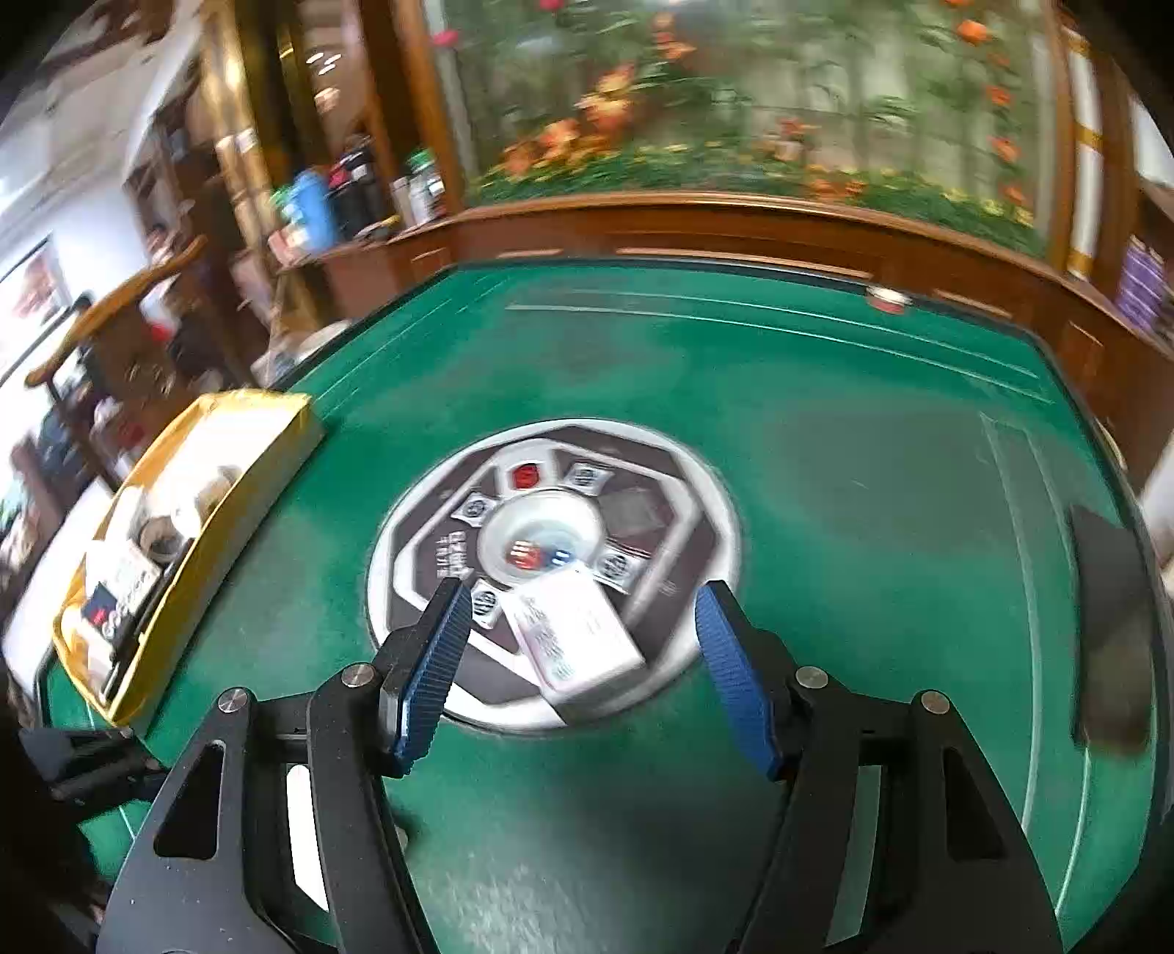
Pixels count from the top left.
For the small white box, the width is 3.6 centimeters.
The small white box lies at roughly 14.9 centimeters from the camera.
